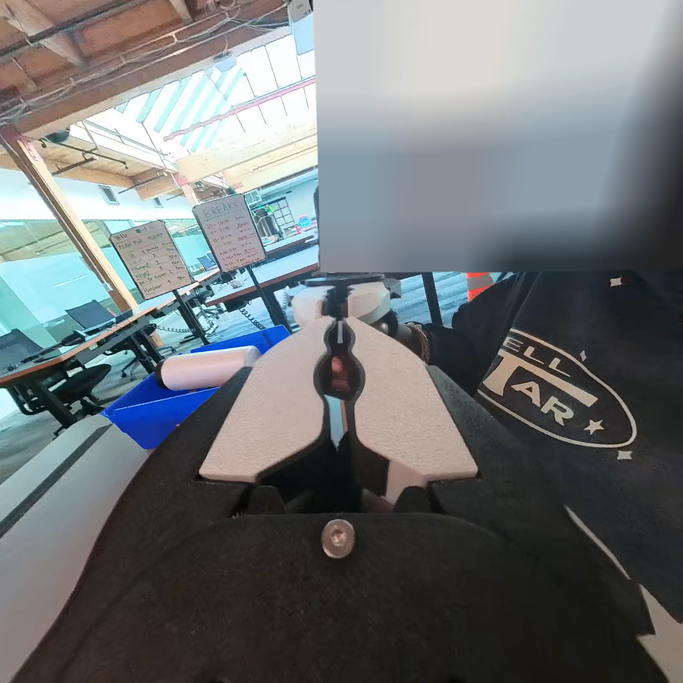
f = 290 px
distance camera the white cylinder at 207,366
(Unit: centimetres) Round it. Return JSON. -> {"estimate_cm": 54}
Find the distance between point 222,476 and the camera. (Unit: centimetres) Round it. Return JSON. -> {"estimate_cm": 6}
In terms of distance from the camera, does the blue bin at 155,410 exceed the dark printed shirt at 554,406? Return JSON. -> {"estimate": true}
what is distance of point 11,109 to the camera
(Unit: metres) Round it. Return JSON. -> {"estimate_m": 3.14}
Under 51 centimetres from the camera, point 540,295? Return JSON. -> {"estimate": true}
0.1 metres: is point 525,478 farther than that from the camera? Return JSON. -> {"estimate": false}
